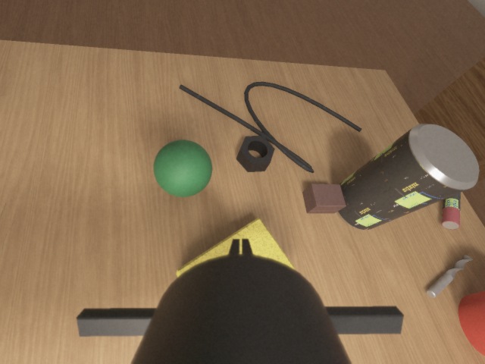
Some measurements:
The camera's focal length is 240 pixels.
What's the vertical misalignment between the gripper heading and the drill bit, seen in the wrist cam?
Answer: Measured in the wrist cam image, the drill bit's vertical distance from the end effector's aim line is 9.2 centimetres down.
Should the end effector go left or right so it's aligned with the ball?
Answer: The side of the gripper that the ball is on is the left.
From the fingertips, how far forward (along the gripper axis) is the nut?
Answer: Moving straight along its axis, the tool tip reaches the level of the nut after 16.3 centimetres.
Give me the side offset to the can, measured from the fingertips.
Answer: To line the gripper up with the can, it needs to move 14.2 centimetres to the right.
